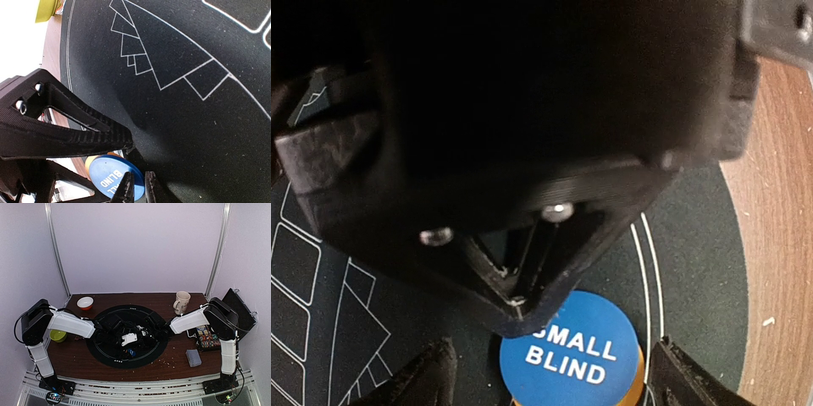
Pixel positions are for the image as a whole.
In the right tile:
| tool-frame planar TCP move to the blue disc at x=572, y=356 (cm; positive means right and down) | [0.7, -0.5] |
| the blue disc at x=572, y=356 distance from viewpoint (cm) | 8.8 |
